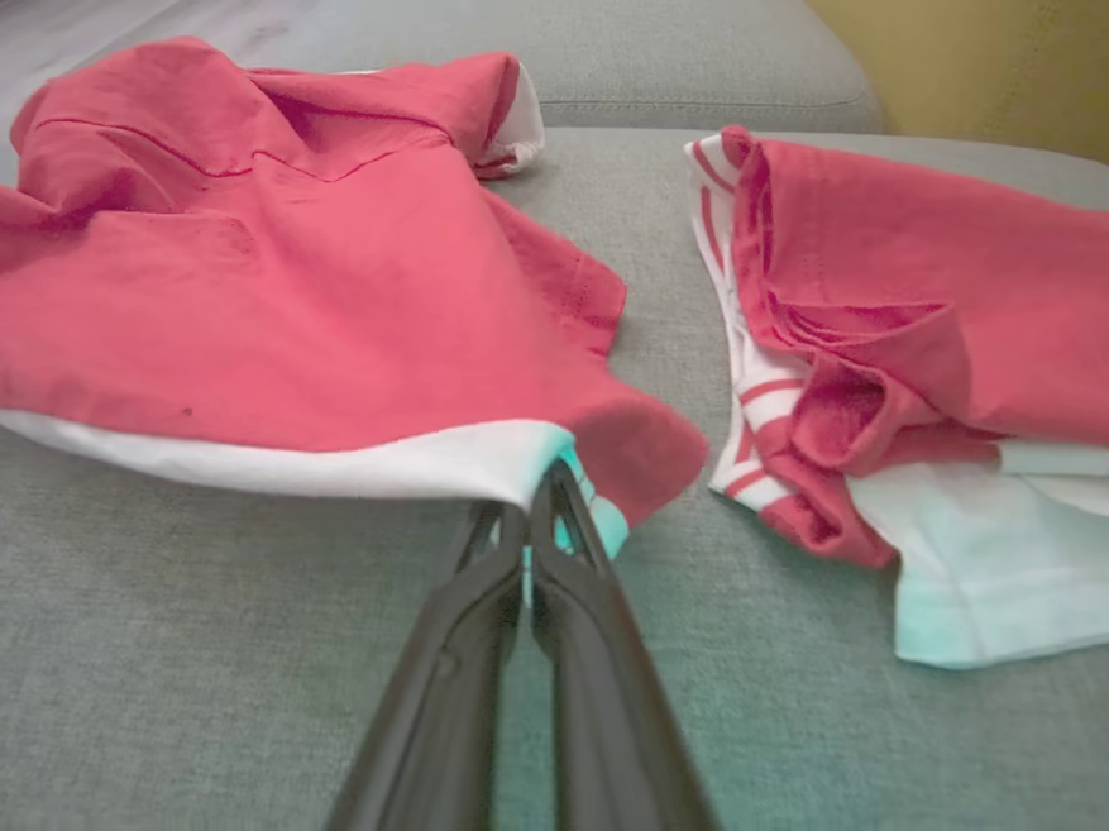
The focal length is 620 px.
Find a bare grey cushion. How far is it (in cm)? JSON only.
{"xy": [646, 17], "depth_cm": 53.2}
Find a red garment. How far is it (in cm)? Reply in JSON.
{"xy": [989, 310], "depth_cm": 17.7}
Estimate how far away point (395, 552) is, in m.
0.15
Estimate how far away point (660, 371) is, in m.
0.20
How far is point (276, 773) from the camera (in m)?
0.13
